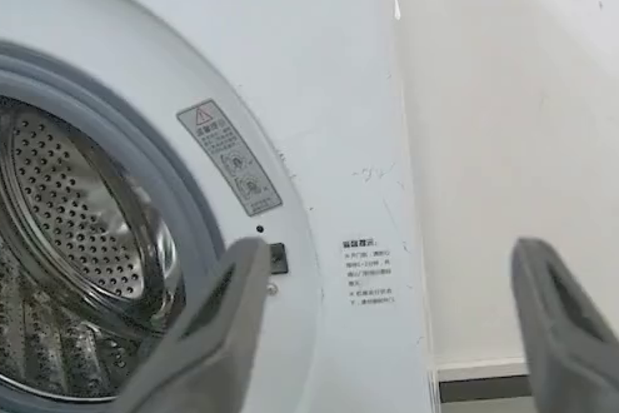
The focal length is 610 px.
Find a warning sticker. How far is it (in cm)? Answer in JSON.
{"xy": [206, 122], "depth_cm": 39.4}
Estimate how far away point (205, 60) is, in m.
0.367
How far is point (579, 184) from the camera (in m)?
0.899
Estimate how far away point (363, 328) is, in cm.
41.5
